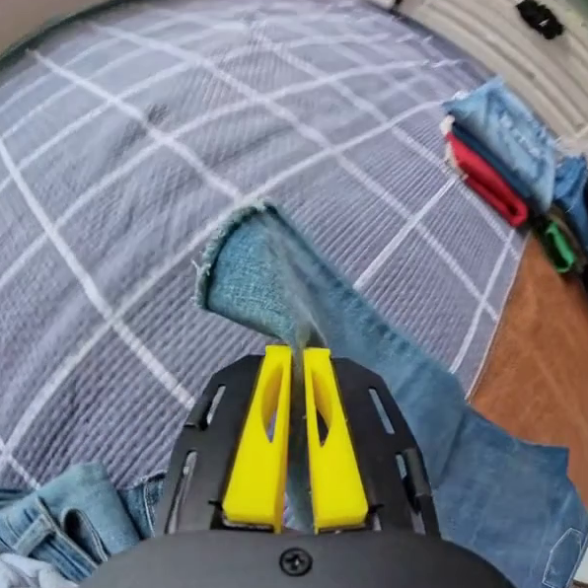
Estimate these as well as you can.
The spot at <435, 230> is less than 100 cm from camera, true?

Yes

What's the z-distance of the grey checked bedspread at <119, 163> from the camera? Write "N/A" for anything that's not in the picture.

I'd say 33.5 cm.

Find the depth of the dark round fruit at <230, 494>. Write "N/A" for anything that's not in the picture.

N/A

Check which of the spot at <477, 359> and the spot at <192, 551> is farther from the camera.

The spot at <477, 359> is further.

